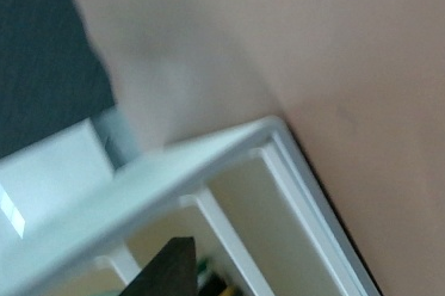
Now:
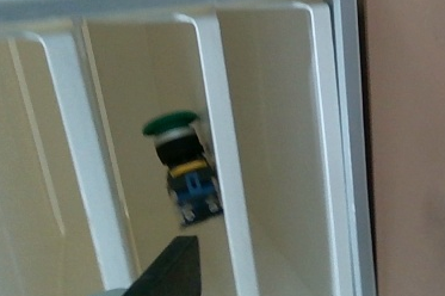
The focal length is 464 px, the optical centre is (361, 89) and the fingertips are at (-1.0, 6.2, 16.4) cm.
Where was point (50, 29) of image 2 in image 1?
[110, 248]
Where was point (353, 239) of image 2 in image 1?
[361, 290]
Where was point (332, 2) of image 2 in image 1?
[274, 138]
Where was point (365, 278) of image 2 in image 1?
out of view
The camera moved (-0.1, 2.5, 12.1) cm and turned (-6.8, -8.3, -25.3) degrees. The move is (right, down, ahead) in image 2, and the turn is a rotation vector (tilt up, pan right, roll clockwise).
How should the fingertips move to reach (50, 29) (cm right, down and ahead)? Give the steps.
In image 1: (110, 248)
Lens distortion: small
With the camera's turn undone = (110, 248) rotated by (6.8, 8.3, 25.3) degrees = (165, 85)
Shift in x = 165 − 50 = 115 px
Pixels from centre = 165 − 361 = -196 px
Depth = (focal length × move right − pixels from centre × move ahead) ÷ shift = (464 × (-0.1) − (-196) × 12.1) ÷ 115 = (-46.4 − (-2371.6)) ÷ 115 = 2325.2 ÷ 115 = 20.2 cm
Right of the camera ≈ -13.7 cm
Down from the camera ≈ -2.7 cm
From the fingertips = (right, down, depth) − fingertips = (-13.7, -2.7, 20.2) − (-1.0, 6.2, 16.4) = (-12.7, -8.9, 3.8) cm
Is that point where the fingertips would close? no
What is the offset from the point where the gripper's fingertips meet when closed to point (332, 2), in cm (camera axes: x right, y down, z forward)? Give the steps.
In image 1: (274, 138)
Lens distortion: small
With the camera's turn undone = (274, 138) rotated by (6.8, 8.3, 25.3) degrees = (340, 57)
Shift in y = 57 − 2 = 55 px
Pixels from centre = 57 − 89 = -32 px
Depth = (focal length × move down − pixels from centre × move ahead) ÷ shift = (464 × 2.5 − (-32) × 12.1) ÷ 55 = (1160 − (-387.2)) ÷ 55 = 1547.2 ÷ 55 = 28.1 cm
Right of the camera = (x − centre x) × depth ÷ focal length = (332 − 361) × 28.1 ÷ 464 = -1.8 cm
Down from the camera = (y − centre y) × depth ÷ focal length = (2 − 89) × 28.1 ÷ 464 = -5.3 cm
From the fingertips = (right, down, depth) − fingertips = (-1.8, -5.3, 28.1) − (-1.0, 6.2, 16.4) = (-0.8, -11.5, 11.7) cm
Is that point where the fingertips would close? no
